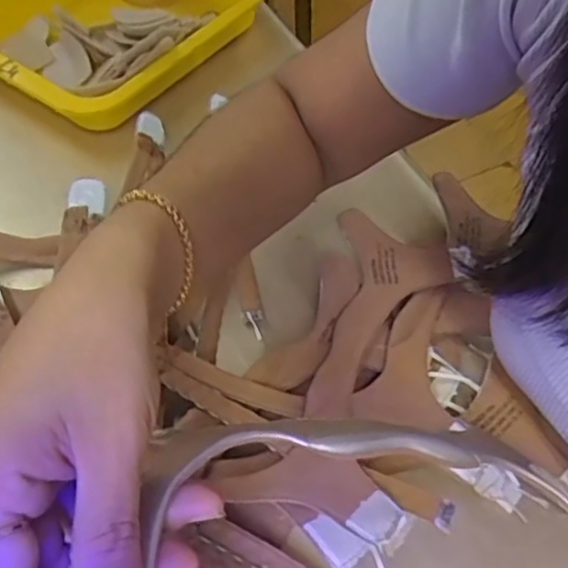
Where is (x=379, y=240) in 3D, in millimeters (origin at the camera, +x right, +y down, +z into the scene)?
(63, -29, 439)

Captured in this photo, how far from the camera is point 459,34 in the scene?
0.913 ft

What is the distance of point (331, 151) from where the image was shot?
37.4 centimetres

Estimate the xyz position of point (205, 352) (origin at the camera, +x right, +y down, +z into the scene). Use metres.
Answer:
(-0.051, 0.043, 0.411)

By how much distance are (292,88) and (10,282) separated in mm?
224

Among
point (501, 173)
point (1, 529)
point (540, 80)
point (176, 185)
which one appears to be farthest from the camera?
point (501, 173)

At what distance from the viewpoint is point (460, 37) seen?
0.279m

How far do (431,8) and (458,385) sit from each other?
21.7cm

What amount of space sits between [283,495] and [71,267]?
163 millimetres

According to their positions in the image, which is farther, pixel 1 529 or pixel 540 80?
pixel 540 80

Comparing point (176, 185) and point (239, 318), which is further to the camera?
point (239, 318)

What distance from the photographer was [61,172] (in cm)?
50.0

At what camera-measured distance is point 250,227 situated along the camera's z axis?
334 millimetres

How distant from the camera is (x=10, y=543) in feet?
0.591

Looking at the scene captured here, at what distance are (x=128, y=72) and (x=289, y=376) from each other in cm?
27.5

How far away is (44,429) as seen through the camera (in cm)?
19.0

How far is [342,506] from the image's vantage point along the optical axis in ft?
1.055

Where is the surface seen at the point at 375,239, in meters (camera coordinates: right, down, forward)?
(0.061, -0.031, 0.440)

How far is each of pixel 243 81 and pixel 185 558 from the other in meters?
0.463

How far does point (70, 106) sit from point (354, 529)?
1.155 ft

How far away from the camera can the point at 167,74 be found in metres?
0.516

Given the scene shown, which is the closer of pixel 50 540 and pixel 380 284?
pixel 50 540

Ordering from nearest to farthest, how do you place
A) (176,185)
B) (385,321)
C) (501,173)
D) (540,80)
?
(540,80) < (176,185) < (385,321) < (501,173)
